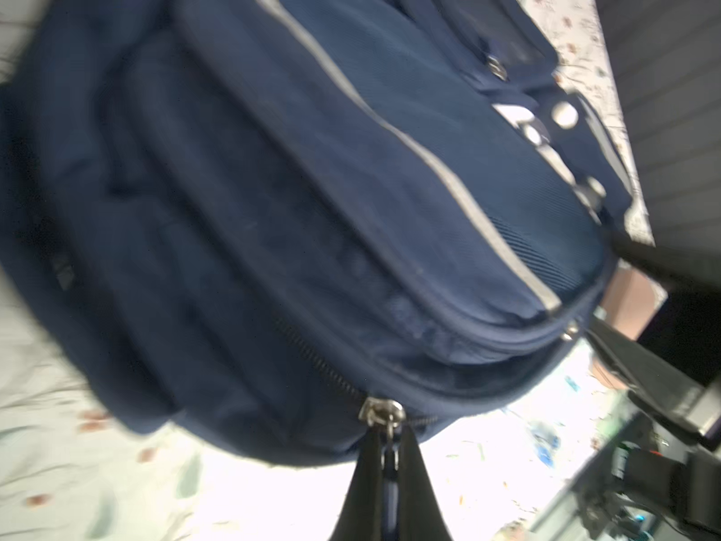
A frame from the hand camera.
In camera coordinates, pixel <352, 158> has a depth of 109 millimeters.
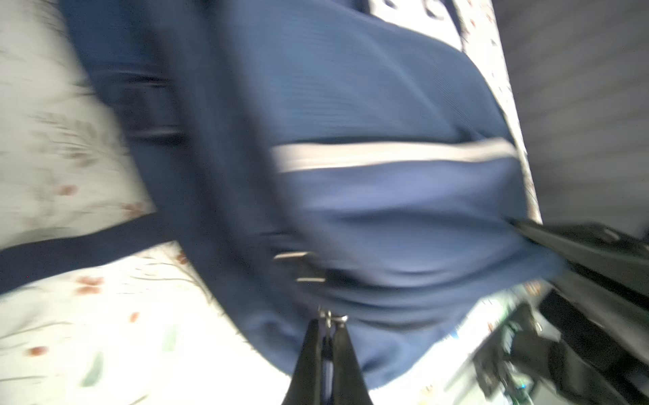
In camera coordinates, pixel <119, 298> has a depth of 167 millimeters.
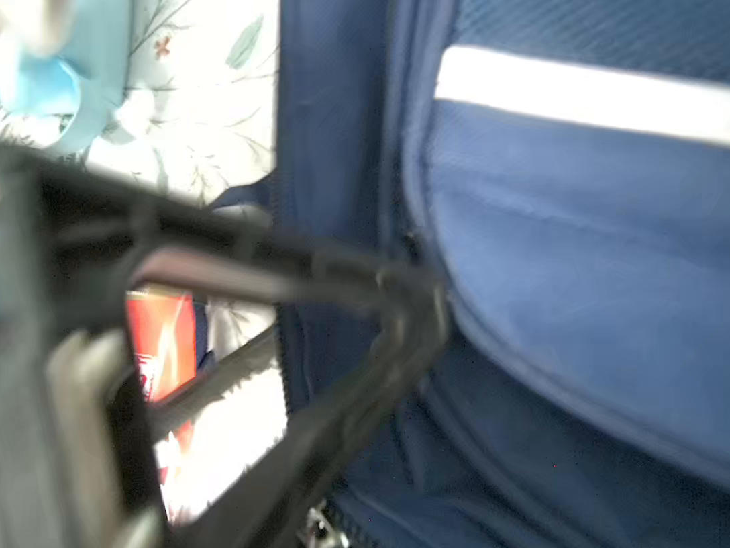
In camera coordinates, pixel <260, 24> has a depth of 208 millimeters.
